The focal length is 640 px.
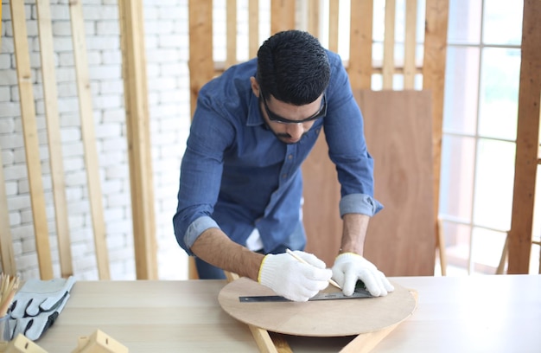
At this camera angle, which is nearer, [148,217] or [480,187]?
[148,217]

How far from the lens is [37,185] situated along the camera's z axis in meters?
2.63

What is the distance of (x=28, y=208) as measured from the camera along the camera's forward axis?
3529 mm

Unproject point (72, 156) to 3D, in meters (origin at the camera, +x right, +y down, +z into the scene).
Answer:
(-1.15, -0.12, 3.72)

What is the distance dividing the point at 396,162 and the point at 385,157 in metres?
0.06

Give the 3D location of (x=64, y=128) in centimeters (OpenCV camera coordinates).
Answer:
(-117, -27, 366)

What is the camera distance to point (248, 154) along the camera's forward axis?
224 cm

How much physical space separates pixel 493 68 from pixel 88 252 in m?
2.54

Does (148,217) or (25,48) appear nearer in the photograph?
(25,48)

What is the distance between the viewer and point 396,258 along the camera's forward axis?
3156 mm

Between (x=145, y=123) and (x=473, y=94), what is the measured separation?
191cm

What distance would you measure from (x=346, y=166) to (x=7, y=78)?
6.51 feet

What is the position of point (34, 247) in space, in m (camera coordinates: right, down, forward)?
(-1.31, 0.40, 3.58)

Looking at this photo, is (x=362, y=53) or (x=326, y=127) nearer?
(x=326, y=127)

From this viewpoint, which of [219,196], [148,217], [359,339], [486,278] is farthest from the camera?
[148,217]

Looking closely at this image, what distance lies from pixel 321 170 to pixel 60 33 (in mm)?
1628

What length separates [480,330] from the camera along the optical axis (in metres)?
1.67

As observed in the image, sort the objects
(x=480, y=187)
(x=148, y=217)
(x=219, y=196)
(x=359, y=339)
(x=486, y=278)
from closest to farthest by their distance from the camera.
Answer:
(x=359, y=339)
(x=486, y=278)
(x=219, y=196)
(x=148, y=217)
(x=480, y=187)

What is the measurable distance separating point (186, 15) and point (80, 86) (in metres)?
1.64

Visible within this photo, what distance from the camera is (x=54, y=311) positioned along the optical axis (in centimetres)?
172

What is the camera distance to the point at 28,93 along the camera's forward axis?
2568 mm

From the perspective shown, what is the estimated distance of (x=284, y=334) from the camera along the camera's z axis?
1.64 metres

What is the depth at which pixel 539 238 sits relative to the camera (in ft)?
9.31
